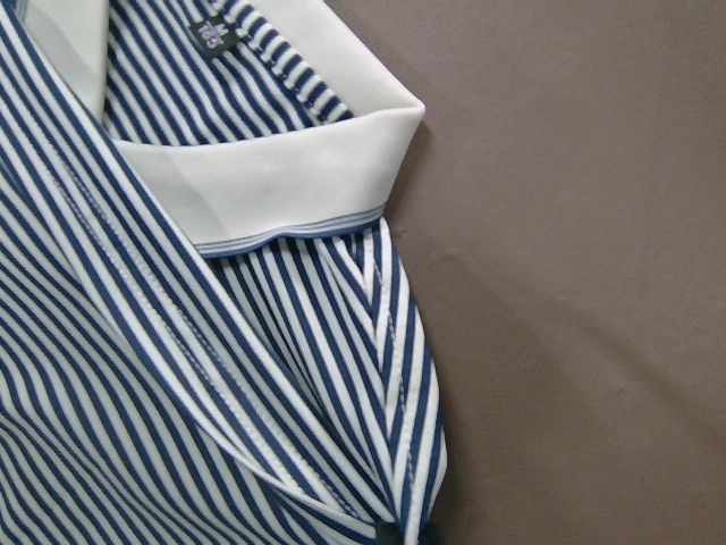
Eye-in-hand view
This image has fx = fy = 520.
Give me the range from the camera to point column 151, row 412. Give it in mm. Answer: 189 millimetres.
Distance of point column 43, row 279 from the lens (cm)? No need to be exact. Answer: 19 centimetres.
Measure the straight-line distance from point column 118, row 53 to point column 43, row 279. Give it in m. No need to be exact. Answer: 0.09 metres.
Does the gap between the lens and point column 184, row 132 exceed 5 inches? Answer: Yes.
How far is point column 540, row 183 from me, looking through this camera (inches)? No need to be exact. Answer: 7 inches.
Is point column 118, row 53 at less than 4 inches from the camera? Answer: No.
